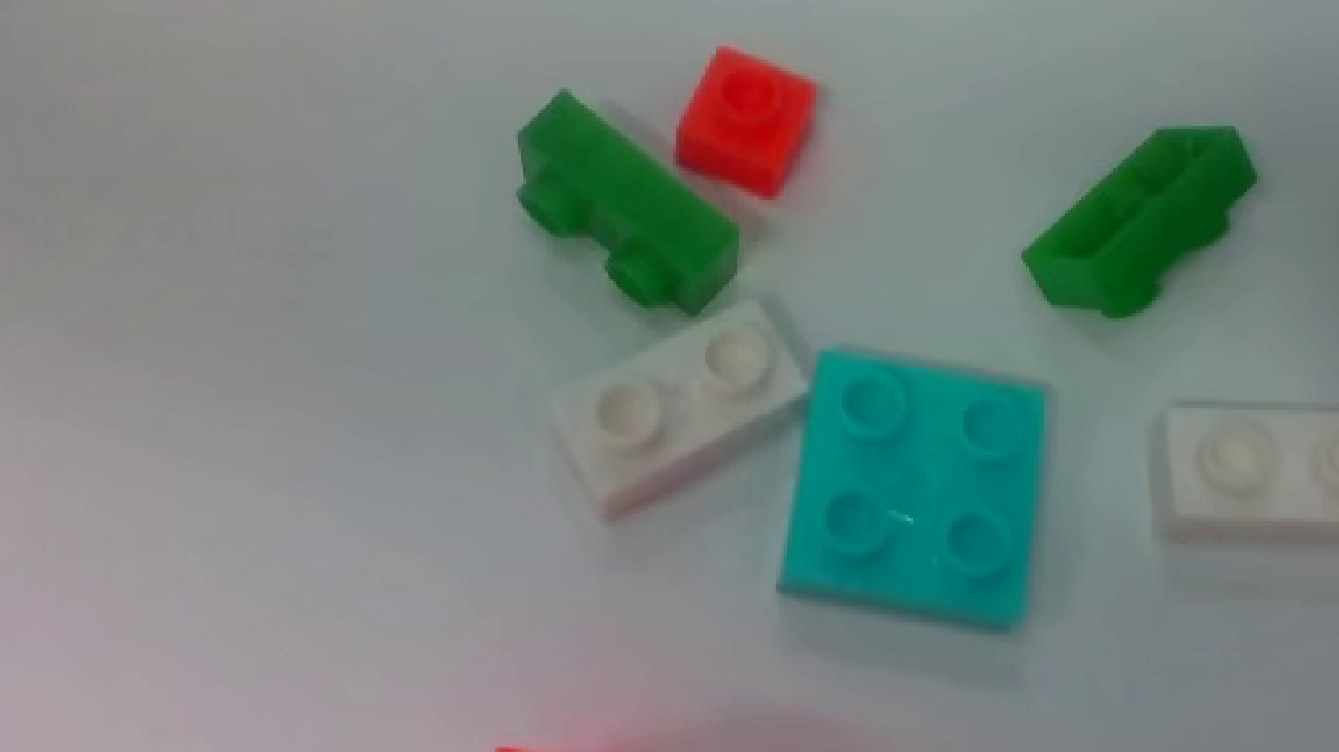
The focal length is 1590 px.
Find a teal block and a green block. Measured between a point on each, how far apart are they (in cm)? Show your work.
Teal block: pixel (922, 458), depth: about 21.1 cm
Green block: pixel (593, 182), depth: about 21.5 cm
Gap in the image plane: about 5.8 cm
Depth gap = 21.5 - 21.1 = 0.4 cm
Straight-line distance = sqrt(gap in the image plane^2 + depth gap^2) = sqrt(5.8^2 + 0.4^2) = 5.8 cm
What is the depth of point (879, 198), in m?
0.233
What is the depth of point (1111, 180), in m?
0.229
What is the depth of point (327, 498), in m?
0.207
